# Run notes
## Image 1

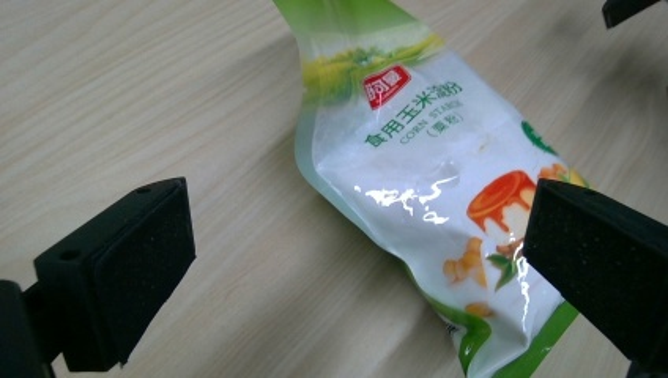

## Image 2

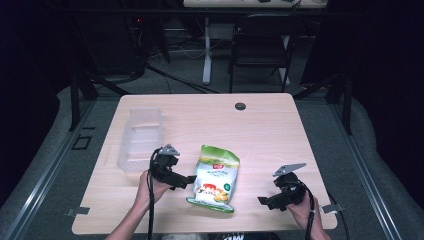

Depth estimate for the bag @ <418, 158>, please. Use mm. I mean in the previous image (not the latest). Roughly 164 mm
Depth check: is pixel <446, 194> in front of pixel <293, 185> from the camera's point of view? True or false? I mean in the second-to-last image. True
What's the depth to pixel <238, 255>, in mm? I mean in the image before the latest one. Roughly 169 mm
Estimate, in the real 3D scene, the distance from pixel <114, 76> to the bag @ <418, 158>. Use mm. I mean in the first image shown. Roughly 176 mm
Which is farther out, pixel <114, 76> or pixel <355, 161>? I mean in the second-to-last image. Pixel <114, 76>
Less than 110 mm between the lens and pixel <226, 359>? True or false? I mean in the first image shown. False
